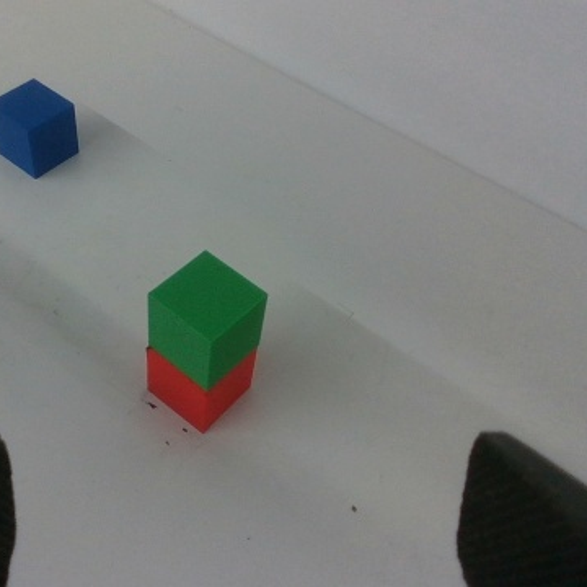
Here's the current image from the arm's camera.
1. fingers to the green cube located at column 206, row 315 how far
290 mm
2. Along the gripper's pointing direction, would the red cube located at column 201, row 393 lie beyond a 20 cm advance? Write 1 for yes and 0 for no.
1
